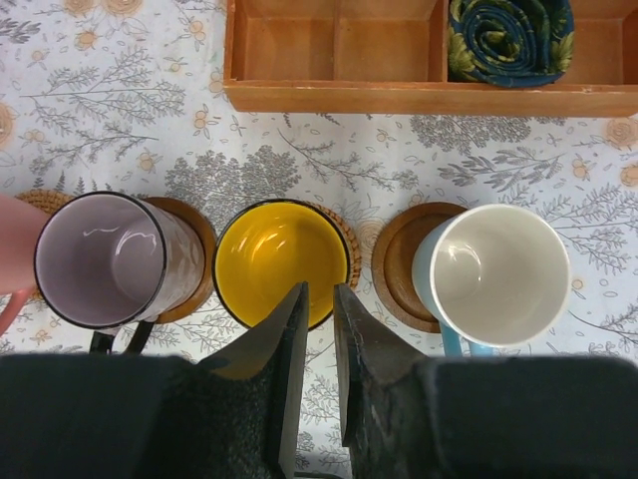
The blue-handled cup at pixel [490, 269] — how far ahead of the fingertips along the approach axis?
About 103 millimetres, forward only.

The yellow cup at pixel [280, 243] — how far ahead of the fingertips along the approach axis?
About 130 millimetres, forward only.

The brown coaster at pixel [400, 239] — how far ahead of the fingertips along the approach axis?
About 131 millimetres, forward only.

The woven coaster at pixel [47, 200] — how far ahead of the fingertips along the approach axis?
About 168 millimetres, forward only.

Should you shift left or right to be lined up with the blue-handled cup at pixel [490, 269]?
Looks like right.

What lateral offset separates the yellow cup at pixel [280, 243] from the gripper's fingertips?
Should be 35 millimetres left.

